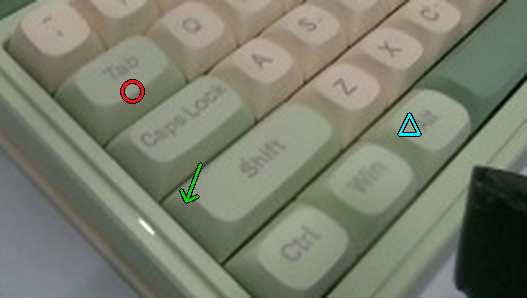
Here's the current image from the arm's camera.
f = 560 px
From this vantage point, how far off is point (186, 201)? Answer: 11.7 cm.
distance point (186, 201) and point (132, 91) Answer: 2.9 cm.
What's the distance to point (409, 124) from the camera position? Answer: 13.9 cm.
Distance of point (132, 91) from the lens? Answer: 12.6 cm.
